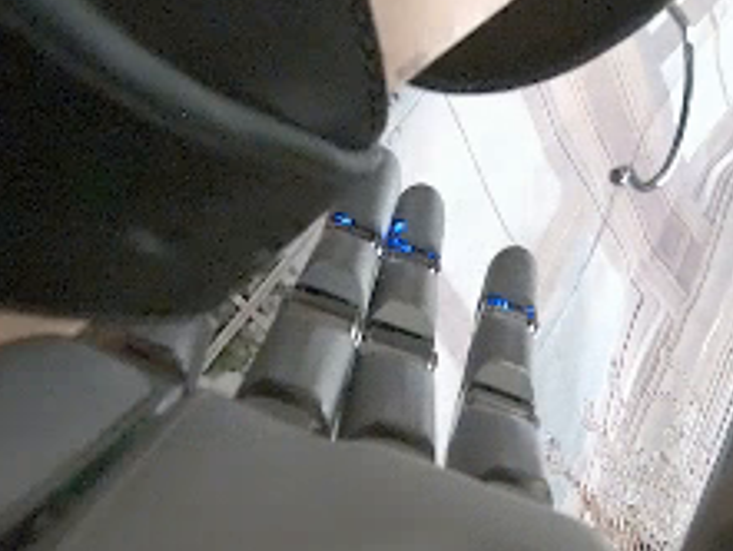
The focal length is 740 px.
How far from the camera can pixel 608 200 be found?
63.8cm

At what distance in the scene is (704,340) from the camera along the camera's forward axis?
70.5cm

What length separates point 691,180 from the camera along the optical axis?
742mm

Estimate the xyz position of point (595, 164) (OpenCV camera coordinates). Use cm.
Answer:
(20.2, -9.0, 63.1)

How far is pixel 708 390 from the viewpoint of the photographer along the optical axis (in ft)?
2.28

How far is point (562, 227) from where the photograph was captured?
59.0cm

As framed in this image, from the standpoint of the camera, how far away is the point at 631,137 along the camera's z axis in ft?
2.20

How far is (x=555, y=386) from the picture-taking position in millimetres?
558

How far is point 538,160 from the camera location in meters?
0.58

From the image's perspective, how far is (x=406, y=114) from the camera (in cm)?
46.6
